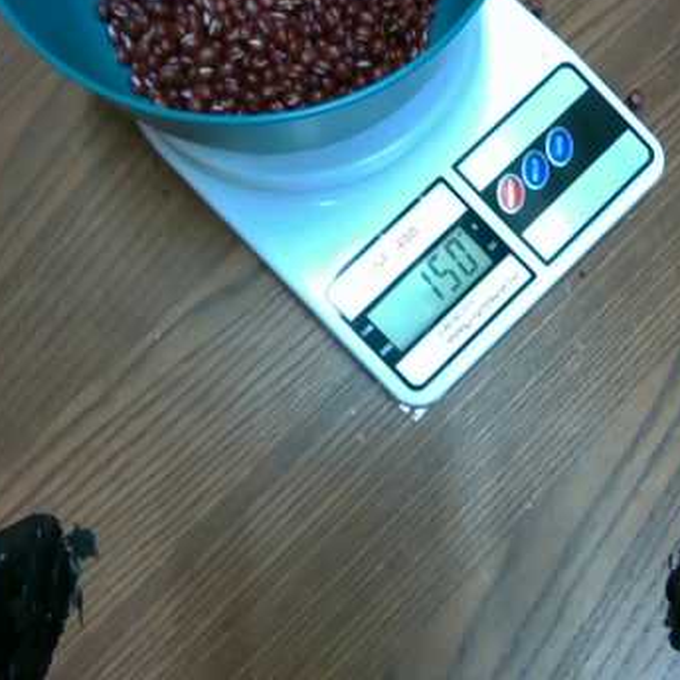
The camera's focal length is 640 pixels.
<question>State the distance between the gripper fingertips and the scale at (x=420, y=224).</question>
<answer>~17.7 centimetres</answer>
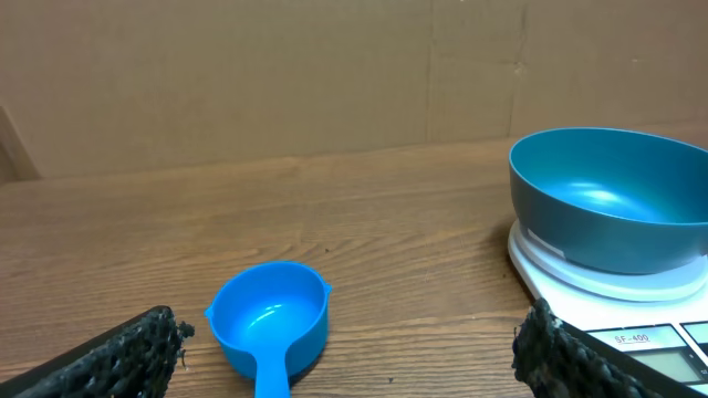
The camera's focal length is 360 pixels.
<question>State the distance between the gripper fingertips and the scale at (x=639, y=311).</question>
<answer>~27.5 centimetres</answer>
